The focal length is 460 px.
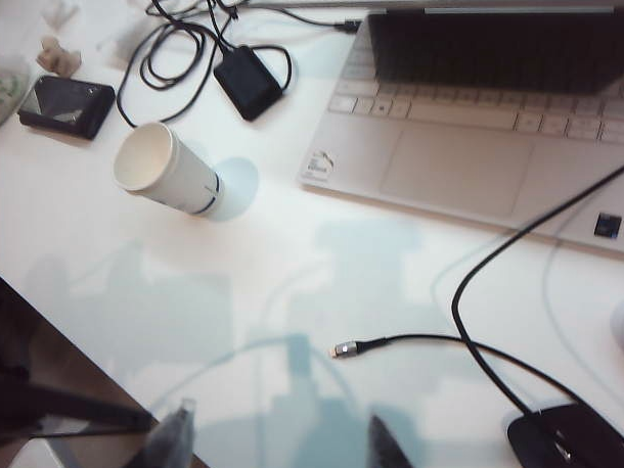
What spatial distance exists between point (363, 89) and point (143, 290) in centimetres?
31.6

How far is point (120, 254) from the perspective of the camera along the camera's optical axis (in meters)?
0.55

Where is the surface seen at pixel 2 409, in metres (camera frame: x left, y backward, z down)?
(0.126, -0.192, 0.072)

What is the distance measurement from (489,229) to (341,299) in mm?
136

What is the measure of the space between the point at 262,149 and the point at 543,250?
0.976ft

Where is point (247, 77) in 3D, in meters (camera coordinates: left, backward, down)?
(0.073, -0.529, -0.177)

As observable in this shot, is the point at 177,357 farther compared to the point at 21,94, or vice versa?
the point at 21,94

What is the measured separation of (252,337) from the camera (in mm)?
431

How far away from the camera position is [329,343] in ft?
1.30

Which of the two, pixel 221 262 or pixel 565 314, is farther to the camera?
pixel 221 262

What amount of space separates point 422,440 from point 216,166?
35.3cm

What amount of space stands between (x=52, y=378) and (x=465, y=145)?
5.512ft

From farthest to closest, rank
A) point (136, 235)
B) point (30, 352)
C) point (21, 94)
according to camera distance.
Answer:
point (30, 352) > point (21, 94) > point (136, 235)

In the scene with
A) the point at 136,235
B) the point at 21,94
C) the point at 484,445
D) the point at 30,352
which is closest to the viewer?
the point at 484,445

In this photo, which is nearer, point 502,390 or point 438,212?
point 502,390

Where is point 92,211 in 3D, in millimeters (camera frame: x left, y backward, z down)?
(278, -597, -29)

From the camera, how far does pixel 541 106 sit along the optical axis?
1.241 ft

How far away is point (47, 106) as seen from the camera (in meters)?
0.69

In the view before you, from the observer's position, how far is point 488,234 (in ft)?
1.21

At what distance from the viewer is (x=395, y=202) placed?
40.9 cm

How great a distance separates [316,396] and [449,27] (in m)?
0.36

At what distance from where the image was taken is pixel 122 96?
25.89 inches

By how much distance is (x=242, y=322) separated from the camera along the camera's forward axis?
441mm
